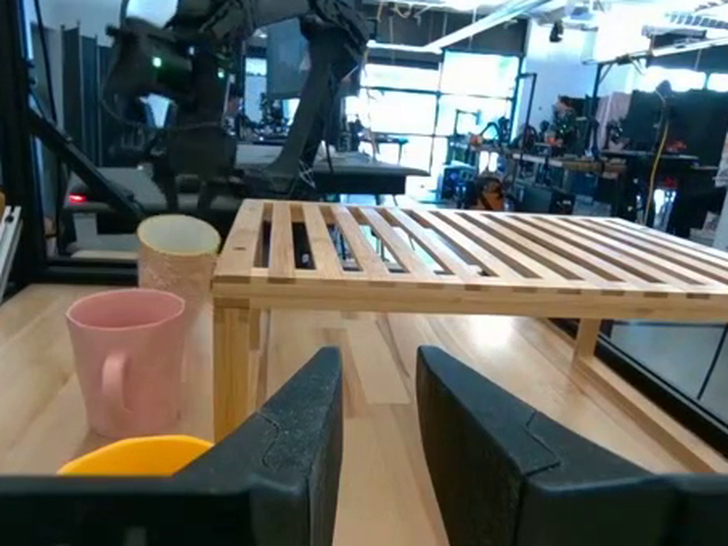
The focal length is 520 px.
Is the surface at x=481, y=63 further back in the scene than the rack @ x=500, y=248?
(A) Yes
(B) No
(A) Yes
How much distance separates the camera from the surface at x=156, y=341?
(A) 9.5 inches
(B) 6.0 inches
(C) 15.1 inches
(C) 15.1 inches
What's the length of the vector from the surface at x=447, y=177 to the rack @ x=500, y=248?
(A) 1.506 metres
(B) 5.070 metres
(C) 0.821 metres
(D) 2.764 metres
(B) 5.070 metres
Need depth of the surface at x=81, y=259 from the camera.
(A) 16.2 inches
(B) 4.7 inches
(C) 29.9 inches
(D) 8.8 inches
(C) 29.9 inches
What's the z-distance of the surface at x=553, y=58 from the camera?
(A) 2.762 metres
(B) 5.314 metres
(B) 5.314 metres
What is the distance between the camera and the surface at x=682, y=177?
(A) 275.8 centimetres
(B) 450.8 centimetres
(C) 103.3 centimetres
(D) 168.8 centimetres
(B) 450.8 centimetres
